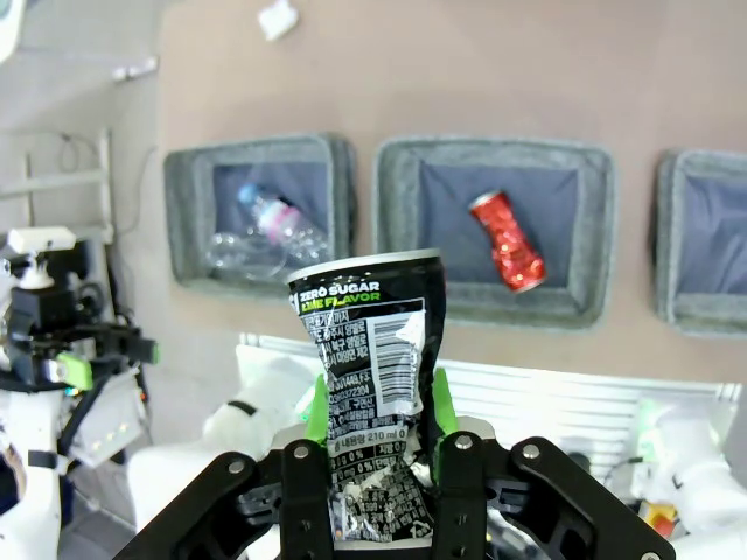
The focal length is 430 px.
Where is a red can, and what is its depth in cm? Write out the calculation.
Position in the image: (519, 265)
Edges: (482, 196), (532, 287)
Apparent size = √((532 − 482)² + (287 − 196)²) = 104 px
Physical size ≈ 12.6 cm
Distance = focal length × physical size ÷ apparent size = 430 × 12.6 ÷ 104 = 52.1 cm
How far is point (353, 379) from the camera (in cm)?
11.4
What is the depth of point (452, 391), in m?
0.77
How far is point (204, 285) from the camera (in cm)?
63.9
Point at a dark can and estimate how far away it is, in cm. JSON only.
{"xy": [371, 312], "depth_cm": 11.0}
